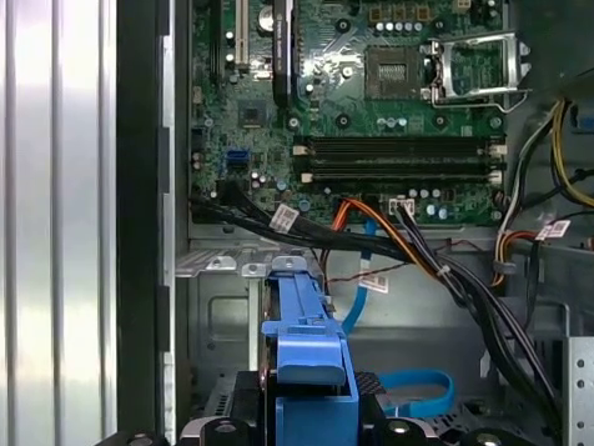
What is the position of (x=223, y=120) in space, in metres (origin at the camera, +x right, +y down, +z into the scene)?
(-0.058, -0.081, 0.386)

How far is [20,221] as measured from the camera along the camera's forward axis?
0.404m

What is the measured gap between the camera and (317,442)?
0.125 m

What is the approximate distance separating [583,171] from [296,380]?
14.38 inches

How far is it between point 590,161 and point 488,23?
0.138 metres

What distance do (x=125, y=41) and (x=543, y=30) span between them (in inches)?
11.16

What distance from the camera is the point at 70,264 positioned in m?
0.406

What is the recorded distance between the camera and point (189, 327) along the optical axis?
1.315ft

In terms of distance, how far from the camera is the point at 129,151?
22.9 centimetres

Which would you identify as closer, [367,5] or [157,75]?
[157,75]

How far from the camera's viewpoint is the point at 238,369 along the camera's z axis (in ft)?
1.324

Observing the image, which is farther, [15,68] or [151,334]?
[15,68]

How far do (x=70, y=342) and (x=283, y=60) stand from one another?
0.289 metres

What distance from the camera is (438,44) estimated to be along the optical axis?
38.4 cm

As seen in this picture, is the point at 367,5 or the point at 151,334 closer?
the point at 151,334

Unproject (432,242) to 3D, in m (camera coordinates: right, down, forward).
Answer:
(0.108, 0.016, 0.401)

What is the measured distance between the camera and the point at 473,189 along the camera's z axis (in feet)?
1.289

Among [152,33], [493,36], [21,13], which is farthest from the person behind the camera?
[21,13]

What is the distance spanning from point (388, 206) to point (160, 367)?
0.206 metres

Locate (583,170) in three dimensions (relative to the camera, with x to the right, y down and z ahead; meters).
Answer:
(0.228, -0.042, 0.401)

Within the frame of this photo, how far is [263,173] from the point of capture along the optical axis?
0.387m

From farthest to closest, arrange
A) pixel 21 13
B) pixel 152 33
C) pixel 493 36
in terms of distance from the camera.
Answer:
1. pixel 21 13
2. pixel 493 36
3. pixel 152 33

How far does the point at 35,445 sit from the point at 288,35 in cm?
38.9
